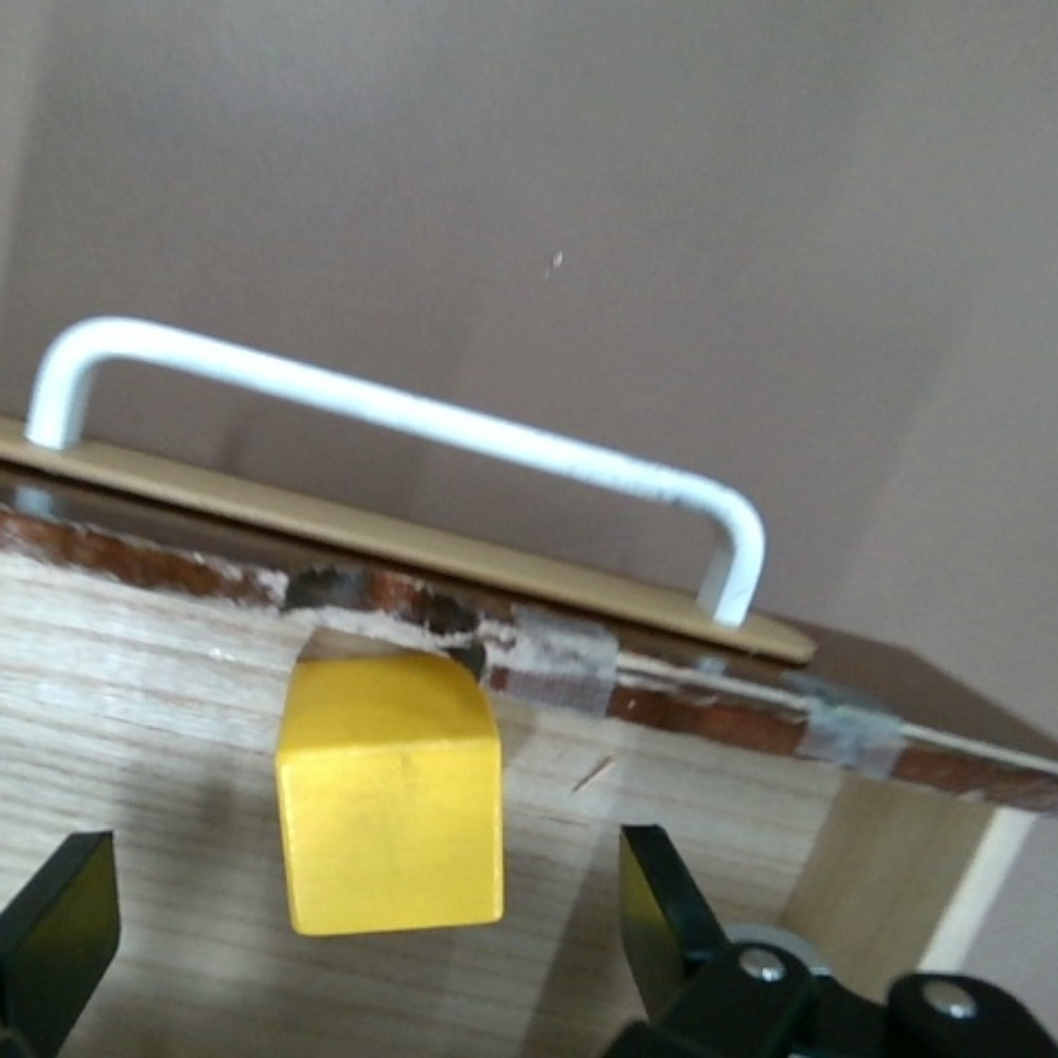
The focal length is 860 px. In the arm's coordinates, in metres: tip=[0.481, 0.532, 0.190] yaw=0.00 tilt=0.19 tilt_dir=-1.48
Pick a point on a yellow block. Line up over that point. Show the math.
Yellow block: pixel (389, 739)
Spot straight below the gripper: (373, 782)
Offset right in the picture ≈ 0.003 m
Offset up in the picture ≈ 0.008 m
Picture right, in the arm's axes = (cos(yaw), sin(yaw)) = (cos(0.00), sin(0.00)) = (1.000, 0.000)
Picture up, in the arm's axes = (-sin(yaw), cos(yaw)) = (0.000, 1.000)
Move = offset right × picture right + offset up × picture up = 0.003 × (1.000, 0.000) + 0.008 × (0.000, 1.000) = (0.003, 0.008) m
New position = tip + move = (0.481, 0.532) + (0.003, 0.008) = (0.484, 0.540) m
Distance to move = √(0.003² + 0.008²) = 0.009 m
Already lined up (within 0.02 m)? 0.009 < 0.02, so yes
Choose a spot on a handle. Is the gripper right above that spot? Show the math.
Handle: pixel (100, 340)
Spot straight below the gripper: (373, 782)
Offset right in the picture ≈ -0.054 m
Offset up in the picture ≈ 0.092 m
Picture right, in the arm's axes = (cos(yaw), sin(yaw)) = (cos(0.00), sin(0.00)) = (1.000, 0.000)
Picture up, in the arm's axes = (-sin(yaw), cos(yaw)) = (0.000, 1.000)
Move = offset right × picture right + offset up × picture up = -0.054 × (1.000, 0.000) + 0.092 × (0.000, 1.000) = (-0.054, 0.092) m
New position = tip + move = (0.481, 0.532) + (-0.054, 0.092) = (0.427, 0.624) m
Distance to move = √((-0.054)² + 0.092²) = 0.107 m
Lined up (within 0.02 m)? 0.107 ≥ 0.02, so no
